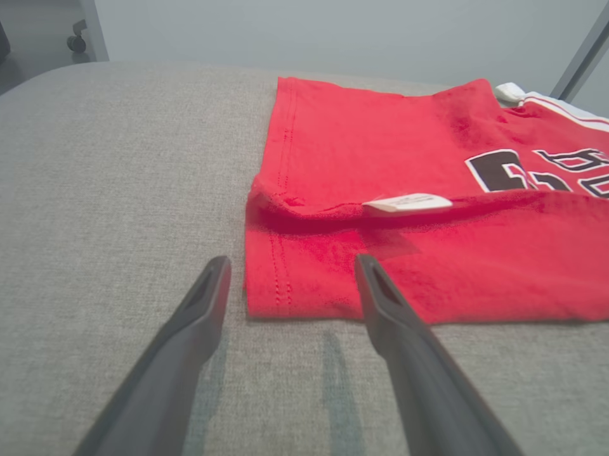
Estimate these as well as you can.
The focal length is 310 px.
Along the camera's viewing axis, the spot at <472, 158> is 8.9 inches out.
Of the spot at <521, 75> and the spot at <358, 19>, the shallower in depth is the spot at <358, 19>.
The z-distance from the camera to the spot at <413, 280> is 5.7 inches.
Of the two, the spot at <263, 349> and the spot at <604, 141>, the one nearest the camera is the spot at <263, 349>.
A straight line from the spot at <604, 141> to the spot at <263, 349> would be 13.6 inches long.
